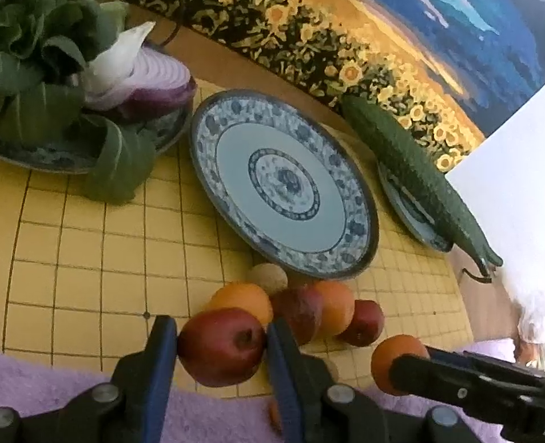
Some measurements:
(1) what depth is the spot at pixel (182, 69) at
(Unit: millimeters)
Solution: It's 202 mm away.
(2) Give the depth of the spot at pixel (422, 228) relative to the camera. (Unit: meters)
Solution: Somewhere near 0.386 m.
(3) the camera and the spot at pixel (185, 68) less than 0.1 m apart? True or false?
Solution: false
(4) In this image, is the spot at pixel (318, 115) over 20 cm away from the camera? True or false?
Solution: true
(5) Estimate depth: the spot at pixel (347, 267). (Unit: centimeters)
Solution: Approximately 24.9 cm.
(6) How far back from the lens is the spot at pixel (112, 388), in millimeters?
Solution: I'd estimate 72 mm.
